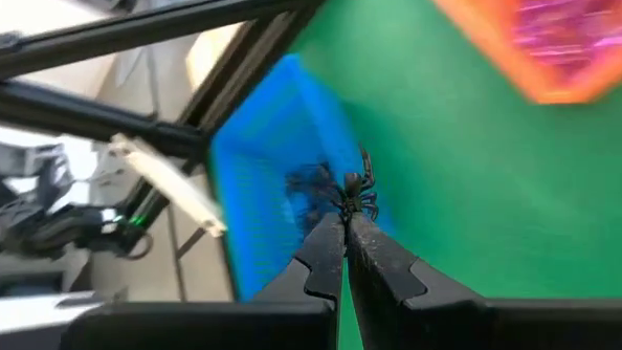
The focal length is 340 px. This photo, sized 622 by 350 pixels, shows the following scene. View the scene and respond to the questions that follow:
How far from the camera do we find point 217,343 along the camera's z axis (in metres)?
0.034

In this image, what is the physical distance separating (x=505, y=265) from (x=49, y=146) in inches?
159.14

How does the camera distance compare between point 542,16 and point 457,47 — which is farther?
point 457,47

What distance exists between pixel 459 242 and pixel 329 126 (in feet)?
0.356

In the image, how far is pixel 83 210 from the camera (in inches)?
20.20

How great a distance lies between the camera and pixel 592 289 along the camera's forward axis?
0.153 m

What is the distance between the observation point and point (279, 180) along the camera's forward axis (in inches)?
12.31

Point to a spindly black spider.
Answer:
(353,186)

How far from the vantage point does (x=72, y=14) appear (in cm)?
349.3

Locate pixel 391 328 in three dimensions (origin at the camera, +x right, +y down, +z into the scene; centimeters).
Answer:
(1.5, 2.9, 6.3)

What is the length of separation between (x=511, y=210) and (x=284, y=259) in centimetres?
16.4

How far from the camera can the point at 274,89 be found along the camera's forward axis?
0.867ft

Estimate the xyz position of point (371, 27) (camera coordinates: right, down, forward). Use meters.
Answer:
(0.050, -0.121, 0.278)

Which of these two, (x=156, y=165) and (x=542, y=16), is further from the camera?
(x=156, y=165)

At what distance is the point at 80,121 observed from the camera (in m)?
0.339

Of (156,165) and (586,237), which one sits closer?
(586,237)

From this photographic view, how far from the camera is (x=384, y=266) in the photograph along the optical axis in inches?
2.77

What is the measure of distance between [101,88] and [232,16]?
15.533ft
